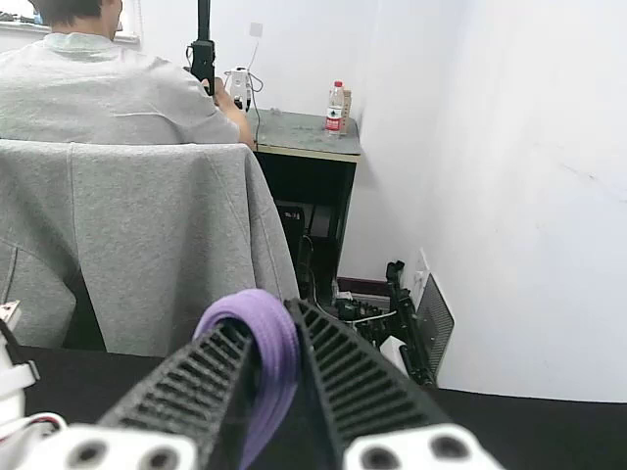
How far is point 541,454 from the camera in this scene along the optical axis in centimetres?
50.1

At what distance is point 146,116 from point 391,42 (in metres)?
1.156

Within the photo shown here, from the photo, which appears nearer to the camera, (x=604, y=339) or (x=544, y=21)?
(x=604, y=339)

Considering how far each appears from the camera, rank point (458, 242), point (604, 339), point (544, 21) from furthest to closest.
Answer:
point (458, 242) → point (544, 21) → point (604, 339)

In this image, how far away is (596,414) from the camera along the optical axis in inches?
21.98

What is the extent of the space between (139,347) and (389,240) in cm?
133.2

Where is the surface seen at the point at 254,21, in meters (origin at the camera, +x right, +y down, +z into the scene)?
(-0.241, -0.939, 1.989)

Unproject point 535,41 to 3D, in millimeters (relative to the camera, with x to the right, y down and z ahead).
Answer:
(530, -439, 1032)

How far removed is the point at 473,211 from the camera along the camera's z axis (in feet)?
4.077

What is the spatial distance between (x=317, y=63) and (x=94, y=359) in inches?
68.68

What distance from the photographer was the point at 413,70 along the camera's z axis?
1659mm

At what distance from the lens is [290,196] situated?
1995 mm

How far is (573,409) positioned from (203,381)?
2.040 feet

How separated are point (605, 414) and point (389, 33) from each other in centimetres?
147.3

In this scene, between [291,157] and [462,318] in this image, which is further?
[291,157]

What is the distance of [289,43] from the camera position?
2.004 meters

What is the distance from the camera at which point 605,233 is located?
0.725m

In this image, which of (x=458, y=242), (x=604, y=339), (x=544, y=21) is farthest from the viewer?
(x=458, y=242)

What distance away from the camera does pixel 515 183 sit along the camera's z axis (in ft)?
3.396

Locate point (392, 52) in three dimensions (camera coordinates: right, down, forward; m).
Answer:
(0.319, -0.672, 1.674)

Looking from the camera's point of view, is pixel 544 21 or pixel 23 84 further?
pixel 544 21

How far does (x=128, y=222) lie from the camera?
68.6 centimetres

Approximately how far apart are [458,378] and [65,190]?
103.9 centimetres
